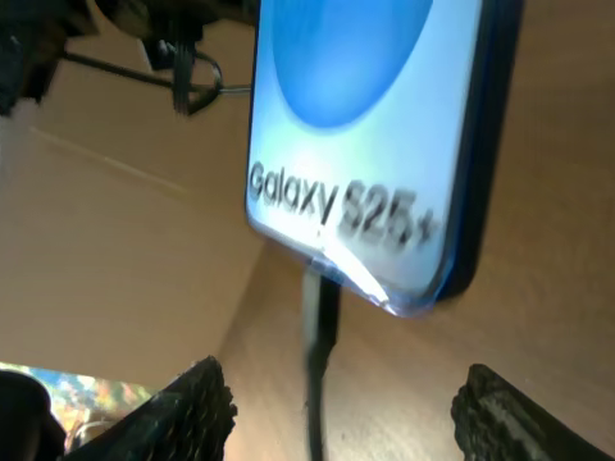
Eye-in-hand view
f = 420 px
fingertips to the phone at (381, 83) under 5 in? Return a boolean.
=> True
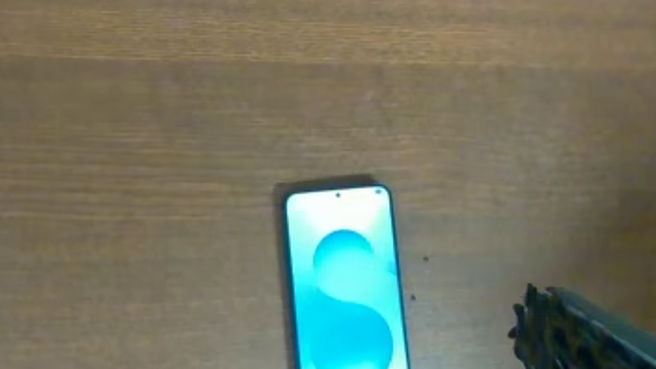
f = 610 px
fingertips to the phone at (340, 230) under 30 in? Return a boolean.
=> True
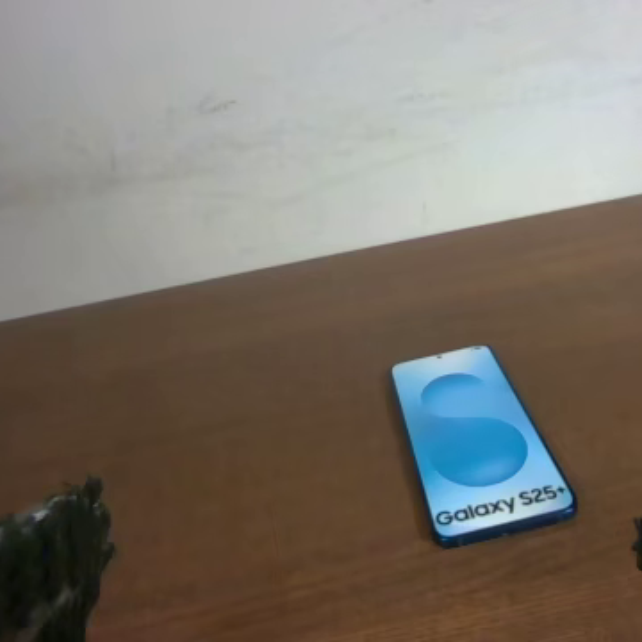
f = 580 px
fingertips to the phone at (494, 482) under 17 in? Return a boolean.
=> True
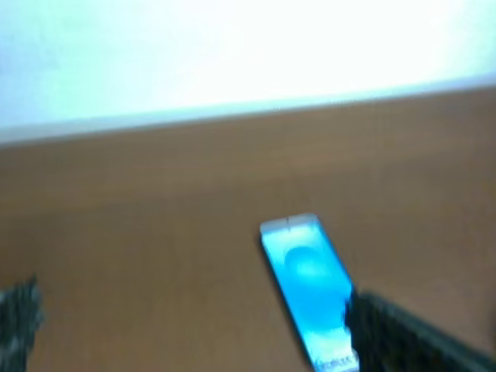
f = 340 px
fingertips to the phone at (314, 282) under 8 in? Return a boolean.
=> False
